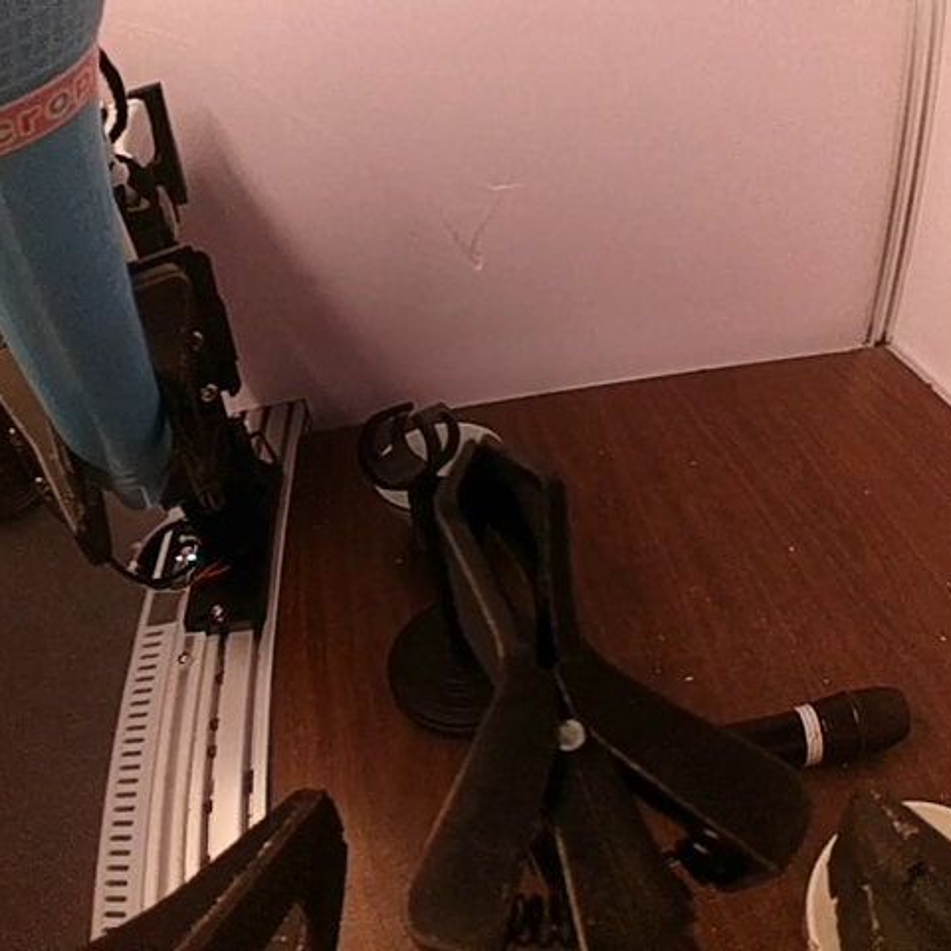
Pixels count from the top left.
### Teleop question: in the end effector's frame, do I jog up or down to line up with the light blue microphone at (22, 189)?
up

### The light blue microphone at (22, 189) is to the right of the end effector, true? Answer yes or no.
no

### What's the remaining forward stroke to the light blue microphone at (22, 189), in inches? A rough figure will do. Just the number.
1

